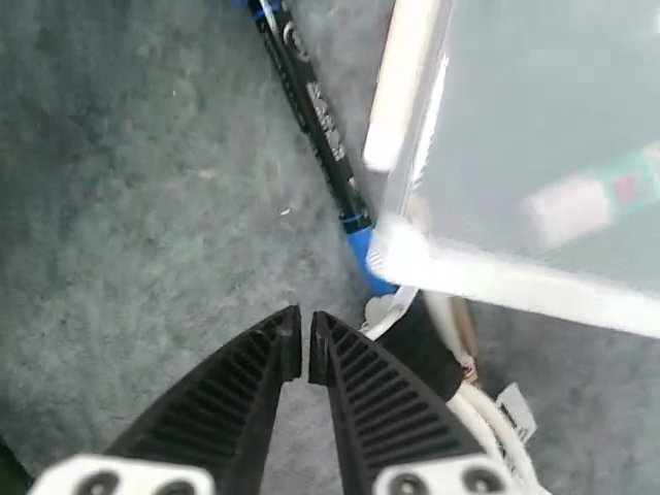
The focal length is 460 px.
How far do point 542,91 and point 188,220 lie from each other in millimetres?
127

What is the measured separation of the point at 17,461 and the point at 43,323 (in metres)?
0.06

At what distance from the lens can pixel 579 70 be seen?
0.16m

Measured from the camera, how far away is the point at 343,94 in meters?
0.15

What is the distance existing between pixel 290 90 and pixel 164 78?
0.133 ft

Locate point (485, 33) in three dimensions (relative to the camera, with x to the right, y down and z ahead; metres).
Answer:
(0.047, -0.069, 0.151)

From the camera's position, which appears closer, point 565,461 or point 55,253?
point 55,253

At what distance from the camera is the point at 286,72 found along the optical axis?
5.53 inches

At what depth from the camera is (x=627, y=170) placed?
0.540ft

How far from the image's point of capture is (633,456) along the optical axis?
0.20 meters

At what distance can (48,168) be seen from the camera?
150mm

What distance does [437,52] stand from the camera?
151 mm

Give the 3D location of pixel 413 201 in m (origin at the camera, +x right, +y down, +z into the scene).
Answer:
(0.025, -0.016, 0.161)

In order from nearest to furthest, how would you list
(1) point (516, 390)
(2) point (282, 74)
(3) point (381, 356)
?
(3) point (381, 356)
(2) point (282, 74)
(1) point (516, 390)

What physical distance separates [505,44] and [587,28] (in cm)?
2.8

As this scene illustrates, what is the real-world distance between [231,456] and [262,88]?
0.11m

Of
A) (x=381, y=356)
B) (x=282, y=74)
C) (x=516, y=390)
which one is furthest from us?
(x=516, y=390)

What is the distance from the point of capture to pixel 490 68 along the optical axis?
15.3cm

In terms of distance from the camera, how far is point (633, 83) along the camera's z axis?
158mm

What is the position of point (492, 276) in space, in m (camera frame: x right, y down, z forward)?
(0.046, 0.009, 0.141)

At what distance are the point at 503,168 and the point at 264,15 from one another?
0.09 m

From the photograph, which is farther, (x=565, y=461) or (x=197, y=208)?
(x=565, y=461)
